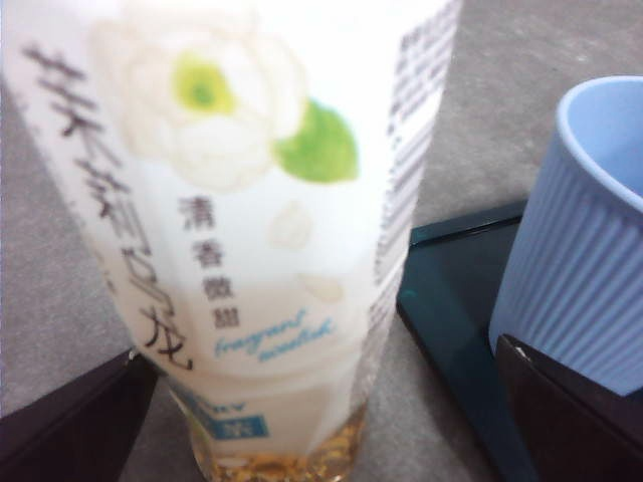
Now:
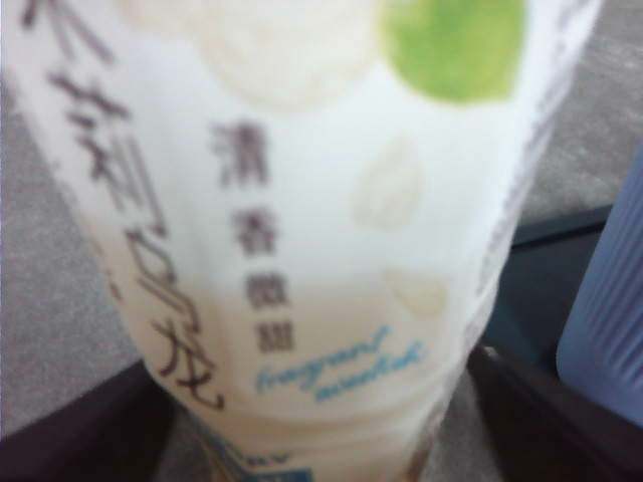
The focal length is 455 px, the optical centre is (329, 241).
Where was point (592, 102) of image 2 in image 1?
[542, 96]
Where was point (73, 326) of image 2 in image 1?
[61, 310]
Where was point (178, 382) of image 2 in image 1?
[159, 351]
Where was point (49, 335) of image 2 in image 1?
[40, 318]
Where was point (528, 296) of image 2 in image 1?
[469, 277]
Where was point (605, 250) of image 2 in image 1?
[518, 240]
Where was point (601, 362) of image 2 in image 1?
[517, 332]
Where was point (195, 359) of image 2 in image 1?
[171, 334]
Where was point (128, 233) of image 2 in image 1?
[123, 250]
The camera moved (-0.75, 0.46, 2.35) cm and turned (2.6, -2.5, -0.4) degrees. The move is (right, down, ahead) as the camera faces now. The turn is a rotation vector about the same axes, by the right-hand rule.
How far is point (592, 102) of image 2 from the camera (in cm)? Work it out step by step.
In image 1: (542, 96)
Lens distortion: small
Corrected for the turn = (542, 96) rotated by (-2.6, 2.5, 0.4) degrees = (565, 117)
Disparity in x = 565 − 592 = -27 px
Pixels from centre = 565 − 329 = 236 px
Depth = (focal length × move right − pixels from centre × move ahead) ÷ disparity = (455 × (-0.75) − 236 × 2.35) ÷ (-27) = (-341.25 − 554.6) ÷ (-27) = -895.85 ÷ (-27) = 33.2 cm
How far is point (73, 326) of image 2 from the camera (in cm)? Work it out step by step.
In image 1: (61, 310)
Lens distortion: small
Corrected for the turn = (61, 310) rotated by (-2.6, 2.5, 0.4) degrees = (85, 328)
Disparity in x = 85 − 73 = 12 px
Pixels from centre = 85 − 329 = -244 px
Depth = (focal length × move right − pixels from centre × move ahead) ÷ disparity = (455 × (-0.75) − (-244) × 2.35) ÷ 12 = (-341.25 − (-573.4)) ÷ 12 = 232.15 ÷ 12 = 19.3 cm
